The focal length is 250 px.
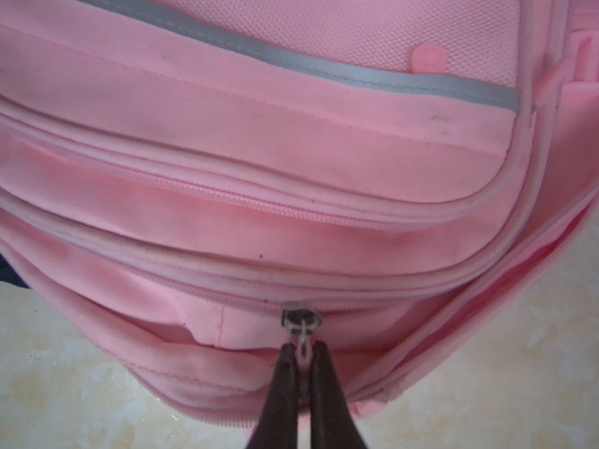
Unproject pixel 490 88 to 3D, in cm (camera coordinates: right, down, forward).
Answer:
(7.7, -5.1, 10.1)

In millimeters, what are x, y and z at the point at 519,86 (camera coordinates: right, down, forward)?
(92, -54, 105)

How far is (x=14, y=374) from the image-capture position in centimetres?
17.7

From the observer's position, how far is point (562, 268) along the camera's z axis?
17.9 centimetres

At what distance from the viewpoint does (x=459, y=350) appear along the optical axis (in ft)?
0.579

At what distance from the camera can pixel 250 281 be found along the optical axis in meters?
0.091

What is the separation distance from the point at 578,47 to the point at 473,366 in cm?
18.1

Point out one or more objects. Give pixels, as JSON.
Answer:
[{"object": "slider", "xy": [301, 319]}]

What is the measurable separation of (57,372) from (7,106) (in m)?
0.173

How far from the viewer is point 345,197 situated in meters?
0.092

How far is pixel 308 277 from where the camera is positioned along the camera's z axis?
9.1 cm

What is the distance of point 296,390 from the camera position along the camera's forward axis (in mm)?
78

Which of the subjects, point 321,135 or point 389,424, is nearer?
point 321,135

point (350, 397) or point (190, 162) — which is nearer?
point (190, 162)

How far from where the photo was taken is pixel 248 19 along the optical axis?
8.9 centimetres

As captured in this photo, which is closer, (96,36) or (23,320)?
(96,36)

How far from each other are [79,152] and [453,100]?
0.468 feet
